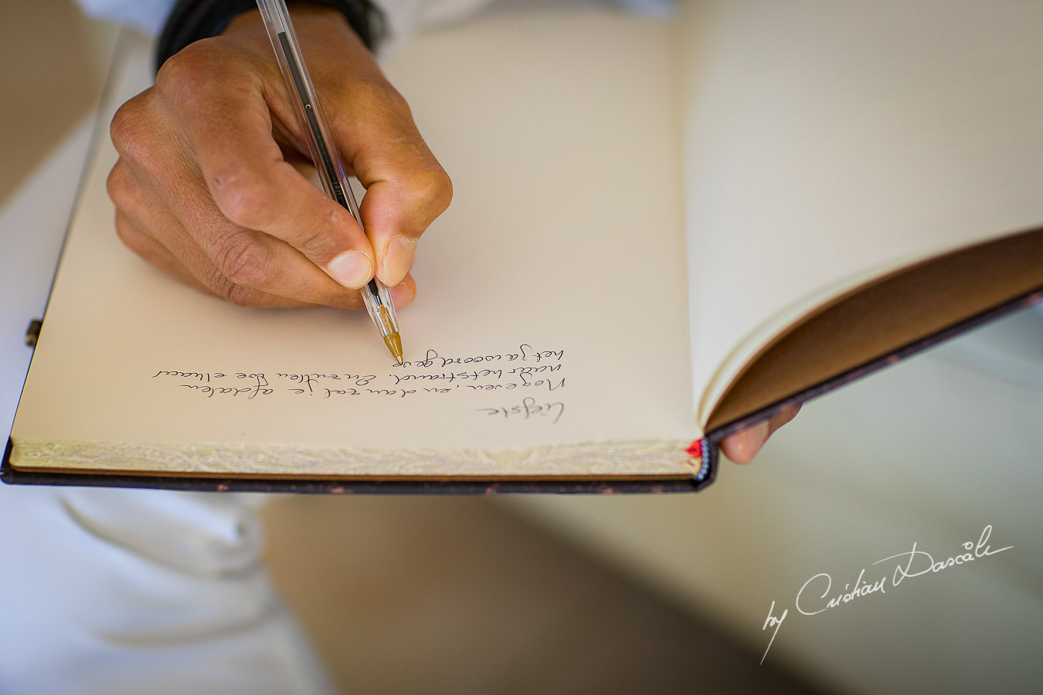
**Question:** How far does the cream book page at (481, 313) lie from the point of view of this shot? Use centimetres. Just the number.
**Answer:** 25.6

